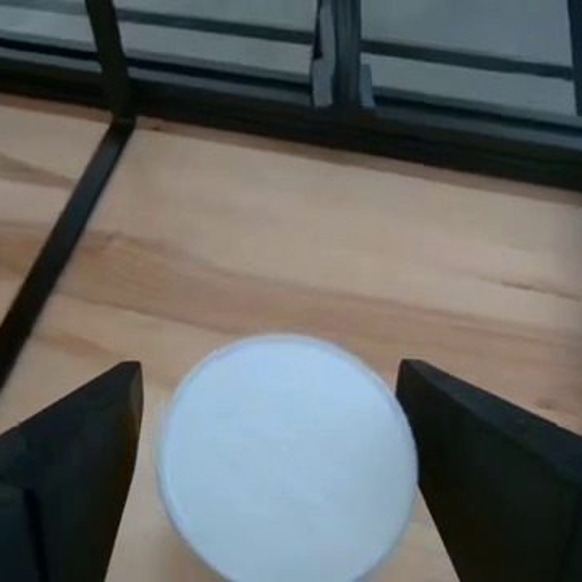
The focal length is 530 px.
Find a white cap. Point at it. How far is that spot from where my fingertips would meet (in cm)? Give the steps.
Where the fingertips would meet: at (276, 382), depth ≈ 10.9 cm
White cap: at (286, 468), depth ≈ 8.0 cm
Ahead = object depth - fingertip depth = 8.0 - 10.9 = -2.9 cm
Right of the fingertips ≈ -0.1 cm
Down from the fingertips ≈ 0.8 cm
Total distance = √(ahead² + right² + down²) = √((-2.9)² + (-0.1)² + 0.8²) = 3.0 cm
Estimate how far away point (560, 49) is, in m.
1.57
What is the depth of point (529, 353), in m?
0.17
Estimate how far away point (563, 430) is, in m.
0.07
